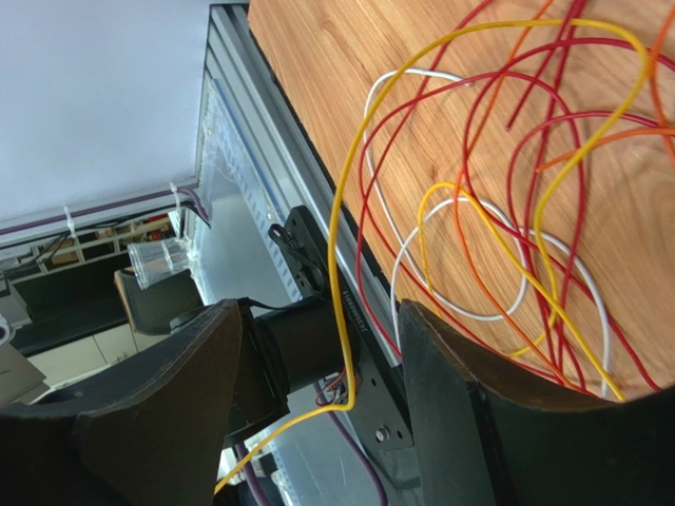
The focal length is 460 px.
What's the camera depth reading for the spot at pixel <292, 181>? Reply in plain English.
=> About 15.1 inches.
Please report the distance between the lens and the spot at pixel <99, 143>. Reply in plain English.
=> Around 20.1 inches.
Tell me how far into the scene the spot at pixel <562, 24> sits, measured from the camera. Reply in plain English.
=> Depth: 6.2 inches.
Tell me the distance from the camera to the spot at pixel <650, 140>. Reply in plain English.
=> Its depth is about 5.8 inches.
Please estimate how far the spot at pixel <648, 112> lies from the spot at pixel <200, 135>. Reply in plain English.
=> The distance is about 20.0 inches.
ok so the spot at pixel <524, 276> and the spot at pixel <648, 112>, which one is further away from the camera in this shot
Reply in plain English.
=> That would be the spot at pixel <524, 276>.
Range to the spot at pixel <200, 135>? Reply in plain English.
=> About 22.1 inches.
